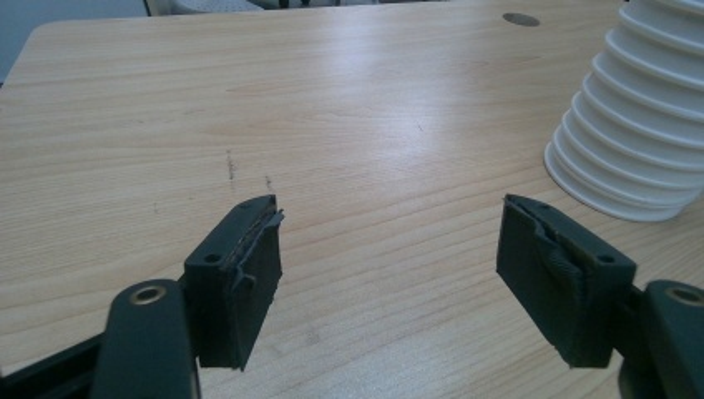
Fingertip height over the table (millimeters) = 66
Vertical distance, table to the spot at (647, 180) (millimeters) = 30
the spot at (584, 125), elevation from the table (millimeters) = 42
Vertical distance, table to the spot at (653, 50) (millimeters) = 90
